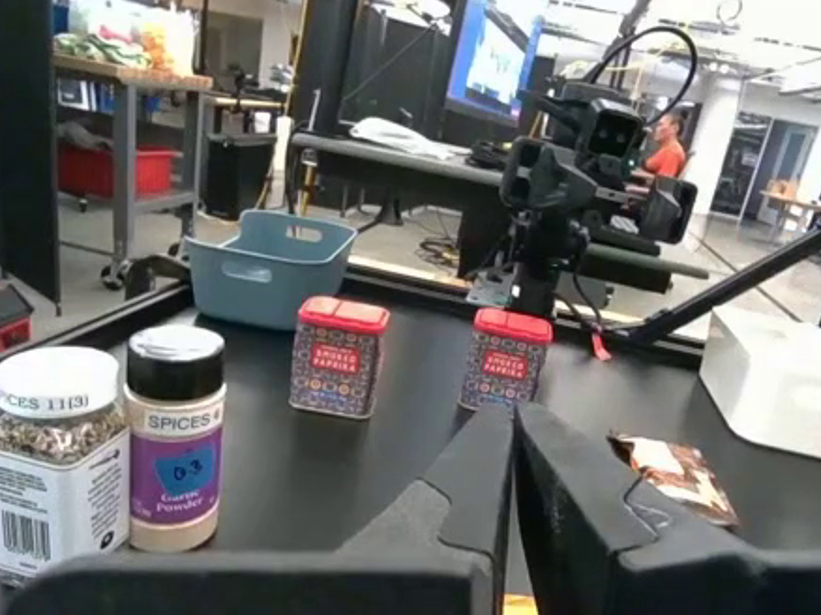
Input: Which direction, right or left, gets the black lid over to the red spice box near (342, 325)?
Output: Right
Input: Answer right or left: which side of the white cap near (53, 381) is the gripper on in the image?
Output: Right
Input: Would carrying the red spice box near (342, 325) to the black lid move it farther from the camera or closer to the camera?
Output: Closer
